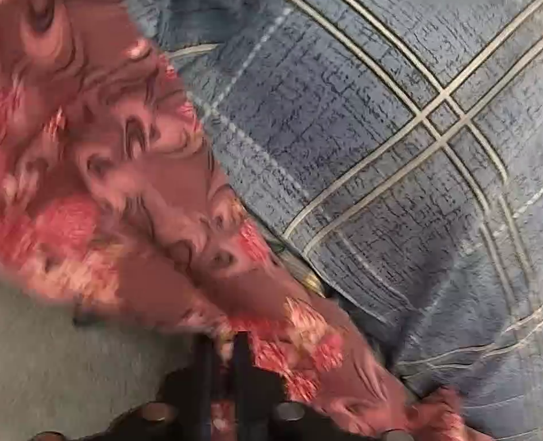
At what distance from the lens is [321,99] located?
0.459 feet

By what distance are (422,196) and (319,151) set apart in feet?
0.17

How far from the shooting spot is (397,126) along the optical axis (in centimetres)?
13.8

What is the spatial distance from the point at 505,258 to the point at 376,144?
9.1cm

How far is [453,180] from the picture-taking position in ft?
0.47

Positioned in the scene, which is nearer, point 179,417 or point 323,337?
point 179,417

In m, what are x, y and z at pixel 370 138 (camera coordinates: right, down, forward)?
(0.042, -0.035, 0.143)

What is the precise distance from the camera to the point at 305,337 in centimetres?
13.7

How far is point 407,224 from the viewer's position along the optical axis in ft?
0.52

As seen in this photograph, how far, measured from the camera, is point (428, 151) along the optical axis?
0.14 m

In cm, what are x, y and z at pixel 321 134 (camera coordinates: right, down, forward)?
(2.2, -3.7, 14.7)

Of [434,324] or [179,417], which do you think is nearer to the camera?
[179,417]

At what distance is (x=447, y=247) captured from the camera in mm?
158

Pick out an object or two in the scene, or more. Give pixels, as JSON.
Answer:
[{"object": "floral garment", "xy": [101, 174]}]

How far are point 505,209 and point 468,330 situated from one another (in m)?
0.08

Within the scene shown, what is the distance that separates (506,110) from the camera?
0.12m

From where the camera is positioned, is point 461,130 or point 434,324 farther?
point 434,324

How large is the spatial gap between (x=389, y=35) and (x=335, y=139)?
0.05 meters
